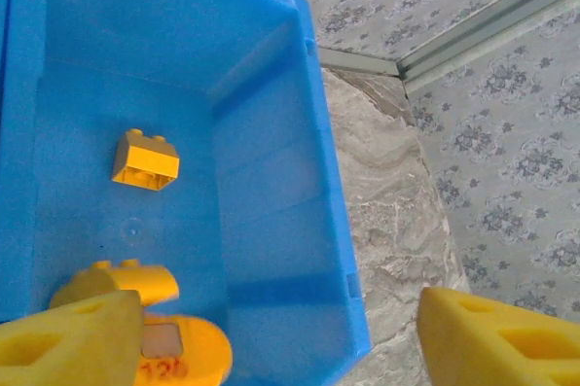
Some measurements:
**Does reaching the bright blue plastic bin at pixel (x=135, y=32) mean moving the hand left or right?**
left

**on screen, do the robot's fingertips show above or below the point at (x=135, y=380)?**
above

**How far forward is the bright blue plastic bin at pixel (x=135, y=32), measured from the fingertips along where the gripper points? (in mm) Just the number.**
169

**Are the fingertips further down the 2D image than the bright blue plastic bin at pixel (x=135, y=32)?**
yes

